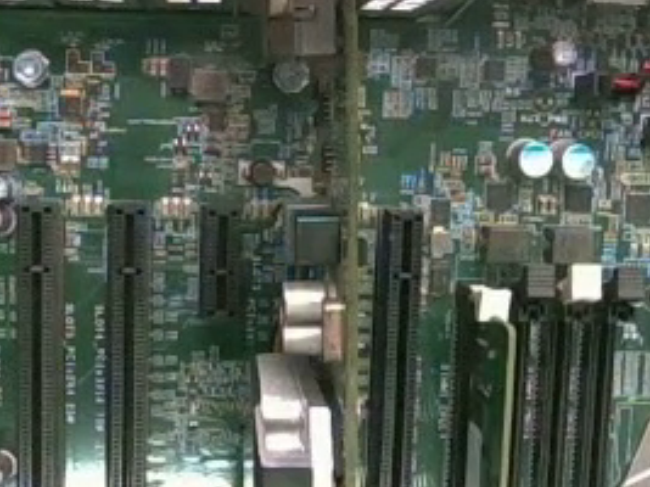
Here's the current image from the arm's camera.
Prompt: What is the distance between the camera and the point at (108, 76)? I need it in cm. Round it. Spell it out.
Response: twenty-one centimetres

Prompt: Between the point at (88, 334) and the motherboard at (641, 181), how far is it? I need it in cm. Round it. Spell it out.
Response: thirteen centimetres

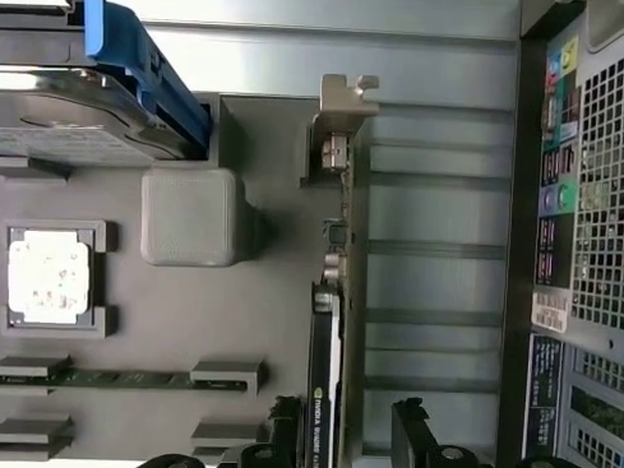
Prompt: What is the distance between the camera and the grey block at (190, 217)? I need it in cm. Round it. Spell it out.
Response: fifteen centimetres

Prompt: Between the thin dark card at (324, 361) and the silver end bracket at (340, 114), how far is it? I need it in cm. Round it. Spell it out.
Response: ten centimetres

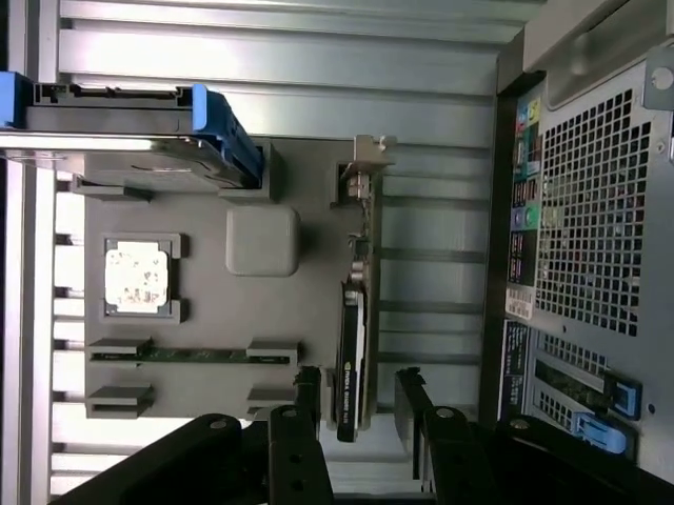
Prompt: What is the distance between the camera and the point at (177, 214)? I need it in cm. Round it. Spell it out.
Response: thirty centimetres

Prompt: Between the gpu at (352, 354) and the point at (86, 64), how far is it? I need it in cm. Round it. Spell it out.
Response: twenty-nine centimetres

